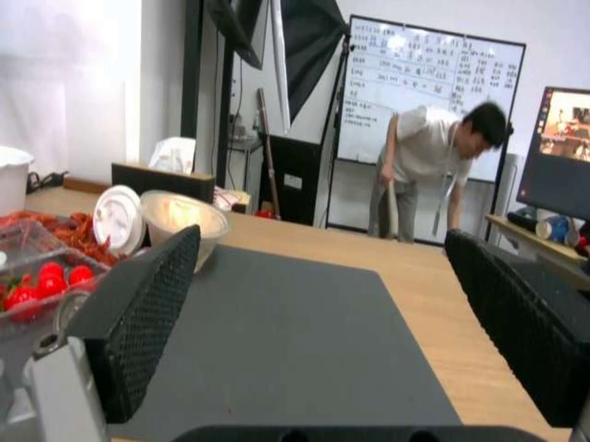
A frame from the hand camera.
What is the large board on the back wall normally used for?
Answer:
Writing notes with markers
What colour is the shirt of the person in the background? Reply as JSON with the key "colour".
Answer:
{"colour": "white"}
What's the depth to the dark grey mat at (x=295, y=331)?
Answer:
40.4 centimeters
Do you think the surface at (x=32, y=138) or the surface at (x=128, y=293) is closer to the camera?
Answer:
The surface at (x=128, y=293)
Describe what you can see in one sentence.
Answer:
Between two black gripper fingers is a wooden table with a dark grey mat, with red items in a clear container and a bowl on the left, and a person leaning over in front of a whiteboard in the background.
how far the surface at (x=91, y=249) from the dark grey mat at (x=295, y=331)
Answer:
32.6 centimeters
